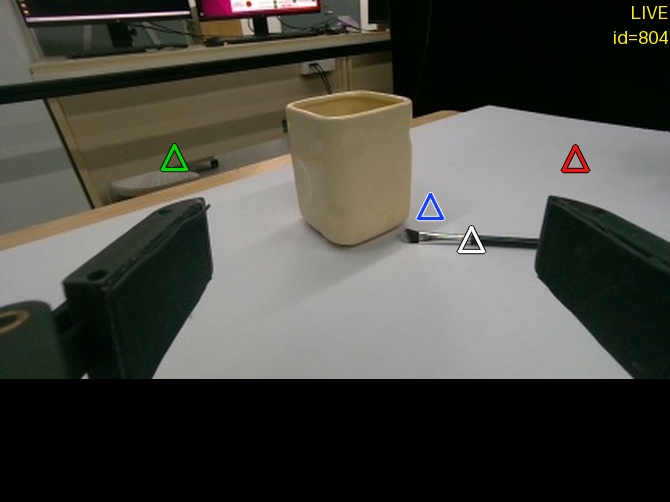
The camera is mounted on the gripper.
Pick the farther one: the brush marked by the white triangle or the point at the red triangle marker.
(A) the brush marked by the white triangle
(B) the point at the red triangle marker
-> B
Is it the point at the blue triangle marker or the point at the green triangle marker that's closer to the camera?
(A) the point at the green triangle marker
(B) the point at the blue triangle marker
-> B
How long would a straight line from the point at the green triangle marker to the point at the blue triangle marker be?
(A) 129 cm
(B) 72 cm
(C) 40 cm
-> A
